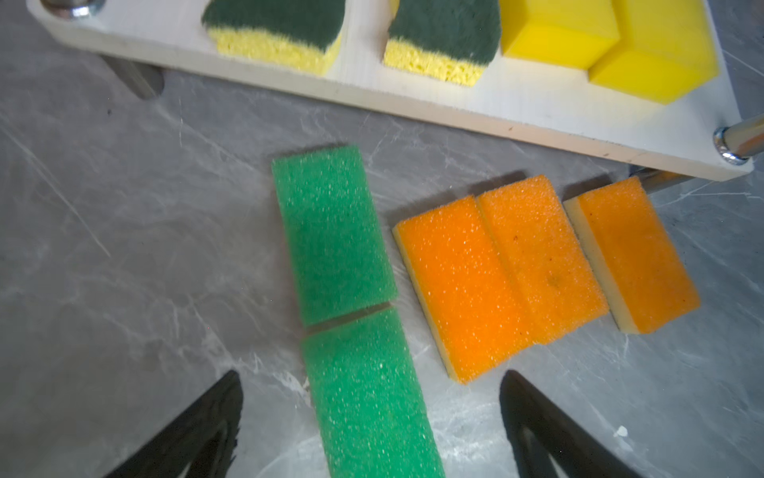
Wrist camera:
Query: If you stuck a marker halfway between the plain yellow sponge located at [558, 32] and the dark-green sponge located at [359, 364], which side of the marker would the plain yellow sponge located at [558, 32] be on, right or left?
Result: right
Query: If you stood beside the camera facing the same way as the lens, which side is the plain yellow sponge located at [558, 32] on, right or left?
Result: right
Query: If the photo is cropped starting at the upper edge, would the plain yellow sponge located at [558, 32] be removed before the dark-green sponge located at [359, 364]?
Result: yes
